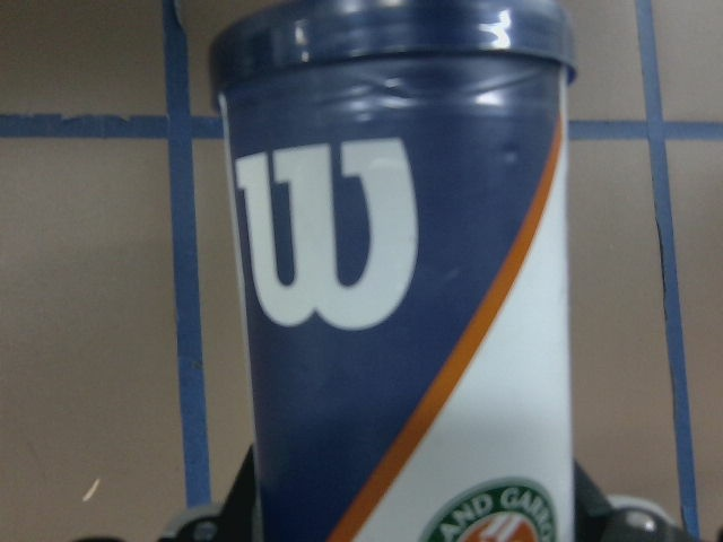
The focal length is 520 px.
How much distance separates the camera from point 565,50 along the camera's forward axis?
0.10 metres

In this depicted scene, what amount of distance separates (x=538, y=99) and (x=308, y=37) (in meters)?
0.04

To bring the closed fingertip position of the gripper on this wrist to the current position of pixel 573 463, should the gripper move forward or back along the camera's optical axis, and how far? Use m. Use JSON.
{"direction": "back", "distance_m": 0.029}

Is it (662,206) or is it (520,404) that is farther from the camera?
(662,206)

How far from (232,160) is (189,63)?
0.16 m

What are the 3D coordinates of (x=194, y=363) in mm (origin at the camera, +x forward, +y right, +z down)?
(222, -71, 38)

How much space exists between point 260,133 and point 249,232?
0.69 inches

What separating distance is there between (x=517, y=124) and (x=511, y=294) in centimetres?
2.8

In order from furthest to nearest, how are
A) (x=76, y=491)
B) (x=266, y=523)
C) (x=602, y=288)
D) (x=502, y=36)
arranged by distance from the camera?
(x=602, y=288)
(x=76, y=491)
(x=266, y=523)
(x=502, y=36)

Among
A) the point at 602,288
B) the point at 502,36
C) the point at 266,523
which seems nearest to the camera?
the point at 502,36

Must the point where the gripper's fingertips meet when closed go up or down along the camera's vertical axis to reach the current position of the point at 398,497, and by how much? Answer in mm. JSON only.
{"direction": "up", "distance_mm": 20}

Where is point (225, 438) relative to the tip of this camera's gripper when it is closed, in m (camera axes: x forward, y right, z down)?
(0.062, -0.071, 0.013)

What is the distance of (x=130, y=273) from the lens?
21.9cm

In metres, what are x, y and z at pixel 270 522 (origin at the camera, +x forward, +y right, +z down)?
(0.104, -0.018, 0.050)

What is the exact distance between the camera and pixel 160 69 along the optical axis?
226 millimetres

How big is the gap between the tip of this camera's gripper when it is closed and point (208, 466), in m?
0.10

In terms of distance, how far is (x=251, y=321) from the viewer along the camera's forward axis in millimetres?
100

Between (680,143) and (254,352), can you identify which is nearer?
(254,352)

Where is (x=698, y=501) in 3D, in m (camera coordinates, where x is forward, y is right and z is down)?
(0.268, 0.172, 0.118)

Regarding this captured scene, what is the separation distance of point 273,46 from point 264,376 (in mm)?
57

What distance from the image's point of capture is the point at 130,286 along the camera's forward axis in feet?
0.72

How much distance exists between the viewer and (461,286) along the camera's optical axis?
0.09 meters

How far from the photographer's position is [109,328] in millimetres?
216

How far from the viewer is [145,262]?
0.723ft

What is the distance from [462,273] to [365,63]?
3.6cm

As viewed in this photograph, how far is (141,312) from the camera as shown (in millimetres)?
219
